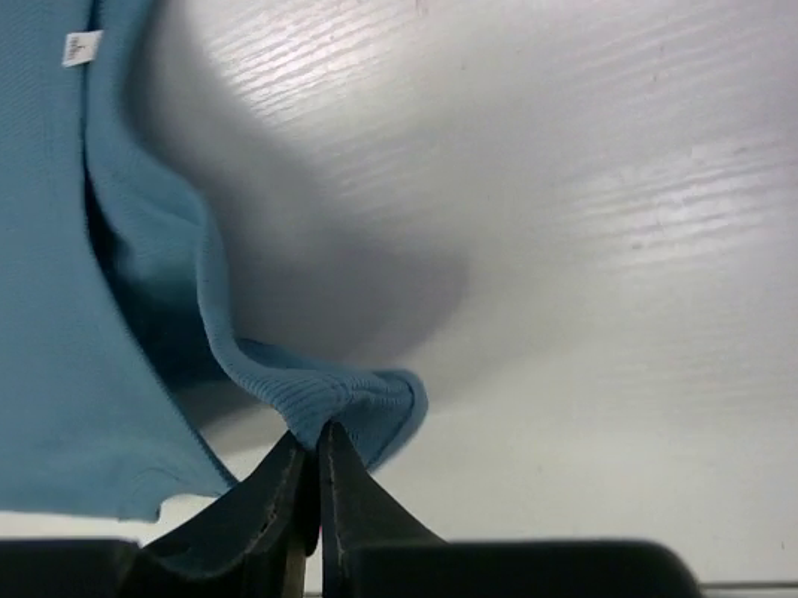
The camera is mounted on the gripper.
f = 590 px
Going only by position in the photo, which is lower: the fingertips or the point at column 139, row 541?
the point at column 139, row 541
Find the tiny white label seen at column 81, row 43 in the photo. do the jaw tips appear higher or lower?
lower
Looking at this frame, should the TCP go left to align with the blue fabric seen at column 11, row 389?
yes
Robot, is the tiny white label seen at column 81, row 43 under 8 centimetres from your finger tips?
no
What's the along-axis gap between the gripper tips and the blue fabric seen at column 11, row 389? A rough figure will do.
about 9 centimetres
